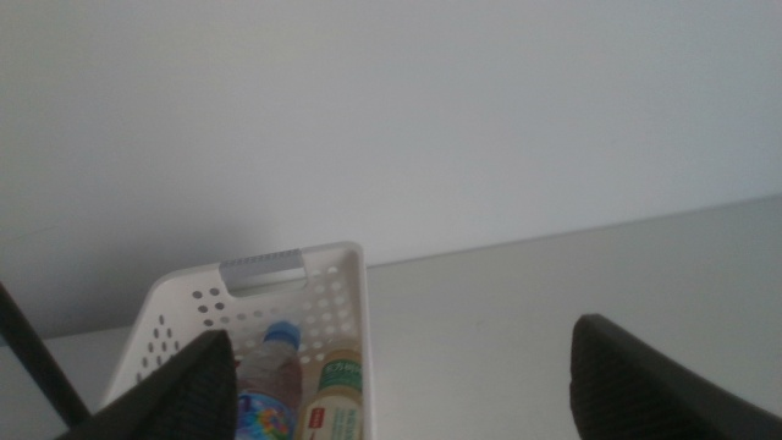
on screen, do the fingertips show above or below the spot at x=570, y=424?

Above.

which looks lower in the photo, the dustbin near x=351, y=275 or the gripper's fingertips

The gripper's fingertips.

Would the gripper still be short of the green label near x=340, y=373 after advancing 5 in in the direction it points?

Yes.

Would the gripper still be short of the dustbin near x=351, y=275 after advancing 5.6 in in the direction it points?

Yes.

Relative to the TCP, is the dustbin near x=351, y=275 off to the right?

No.

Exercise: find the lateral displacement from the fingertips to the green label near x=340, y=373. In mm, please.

45 left

